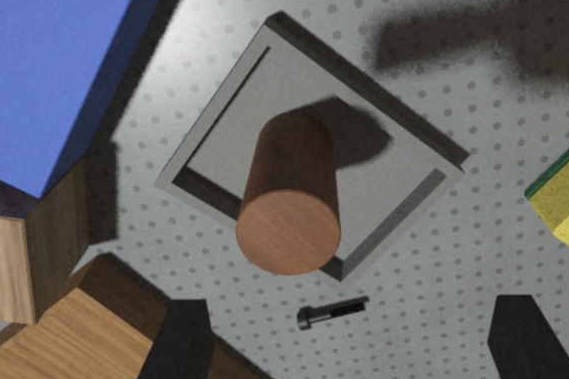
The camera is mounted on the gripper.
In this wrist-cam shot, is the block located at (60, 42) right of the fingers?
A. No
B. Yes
A.
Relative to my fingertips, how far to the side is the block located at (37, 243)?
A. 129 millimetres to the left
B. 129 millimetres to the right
A.
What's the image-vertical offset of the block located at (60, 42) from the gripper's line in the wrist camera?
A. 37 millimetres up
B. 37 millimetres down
A.
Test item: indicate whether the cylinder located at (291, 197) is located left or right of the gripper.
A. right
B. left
B.
